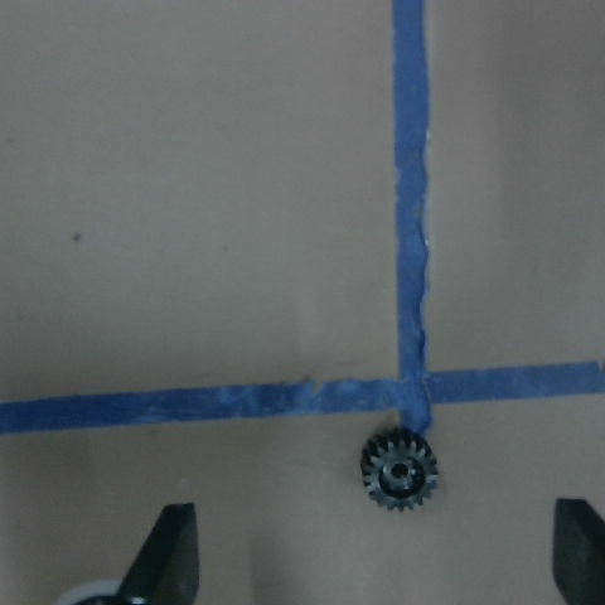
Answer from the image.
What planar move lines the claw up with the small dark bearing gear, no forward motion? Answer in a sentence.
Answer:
Getting the TCP in line with the small dark bearing gear takes 0.009 m to the right and 0.010 m up.
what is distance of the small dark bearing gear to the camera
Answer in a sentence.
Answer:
The z-distance from the camera to the small dark bearing gear is 0.170 m.
